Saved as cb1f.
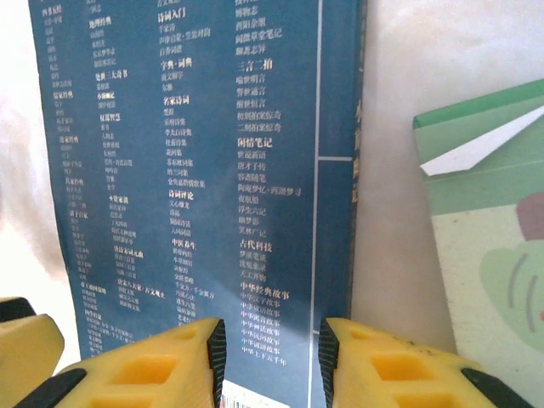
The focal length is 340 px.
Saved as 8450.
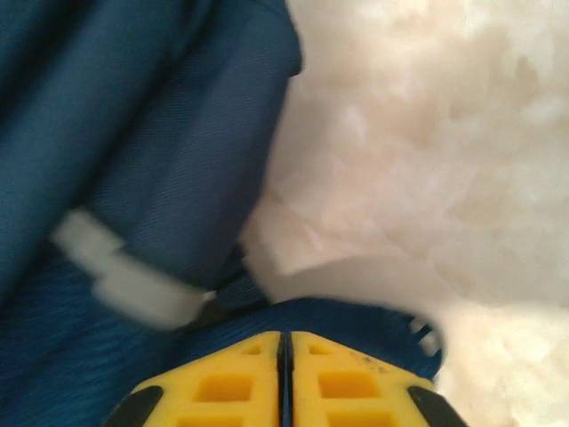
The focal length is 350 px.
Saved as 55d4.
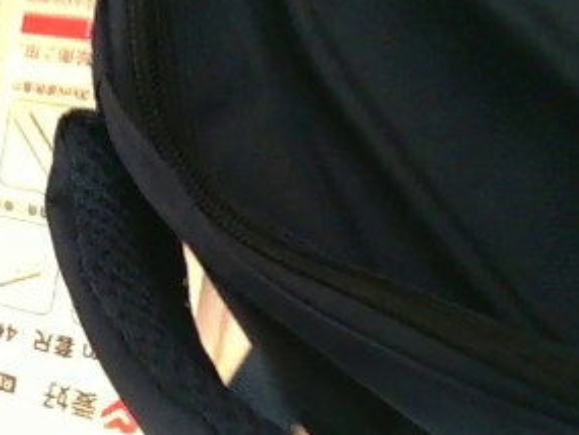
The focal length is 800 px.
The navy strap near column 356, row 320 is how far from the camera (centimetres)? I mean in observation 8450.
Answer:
The navy strap near column 356, row 320 sits about 13.9cm away.
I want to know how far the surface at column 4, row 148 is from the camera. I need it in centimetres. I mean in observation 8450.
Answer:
Roughly 8.5cm from the viewpoint.
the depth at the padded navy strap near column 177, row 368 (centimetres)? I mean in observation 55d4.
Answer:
13.3cm from the camera.
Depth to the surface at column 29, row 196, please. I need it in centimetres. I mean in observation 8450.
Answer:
Depth: 8.6cm.
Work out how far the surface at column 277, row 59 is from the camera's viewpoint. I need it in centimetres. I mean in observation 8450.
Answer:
About 10.6cm.
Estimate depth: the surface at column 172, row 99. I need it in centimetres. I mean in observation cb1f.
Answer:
It's about 10.7cm away.
